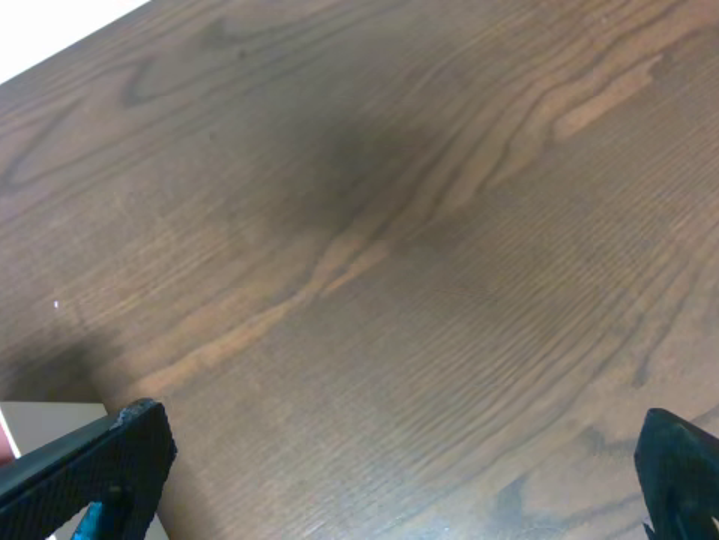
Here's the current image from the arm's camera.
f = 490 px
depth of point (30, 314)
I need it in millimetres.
Roughly 404 millimetres
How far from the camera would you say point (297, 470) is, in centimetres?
Roughly 33.9 centimetres
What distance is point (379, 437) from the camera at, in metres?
Roughly 0.337 metres
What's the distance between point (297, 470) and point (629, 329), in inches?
Roughly 10.0 inches
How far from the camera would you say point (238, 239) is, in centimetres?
Roughly 39.6 centimetres
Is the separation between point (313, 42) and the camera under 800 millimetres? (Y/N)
Y
